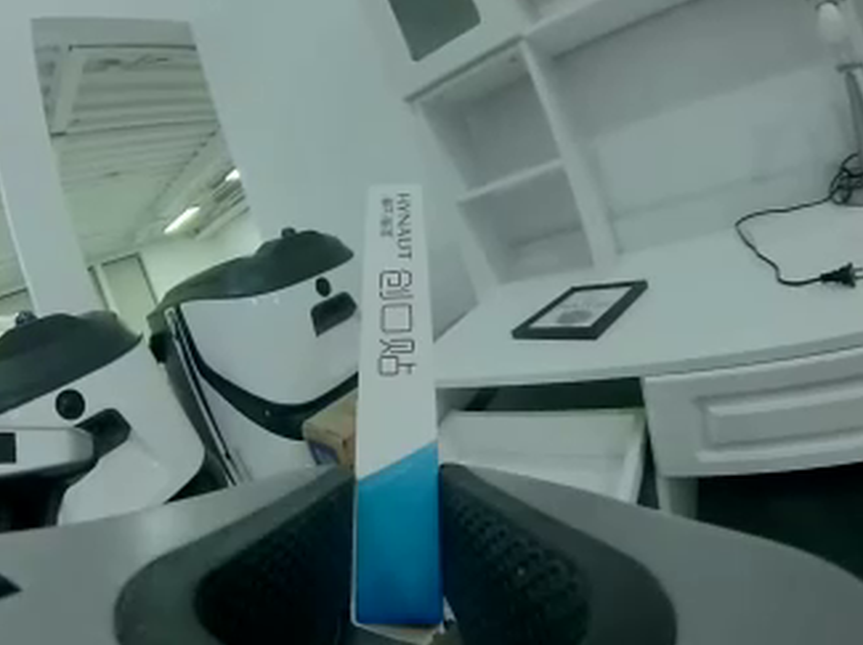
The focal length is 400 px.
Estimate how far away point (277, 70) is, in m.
1.42
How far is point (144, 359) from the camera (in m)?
0.74
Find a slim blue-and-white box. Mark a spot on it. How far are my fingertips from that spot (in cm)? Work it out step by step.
Where the fingertips would meet: pixel (374, 458), depth ≈ 10.7 cm
Slim blue-and-white box: pixel (391, 388), depth ≈ 11.6 cm
Ahead = object depth − fingertip depth = 11.6 − 10.7 = 0.9 cm
Right of the fingertips ≈ 0.5 cm
Down from the fingertips ≈ -1.8 cm
Distance = √(ahead² + right² + down²) = √(0.9² + 0.5² + (-1.8)²) = 2.1 cm
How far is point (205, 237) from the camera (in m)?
5.83
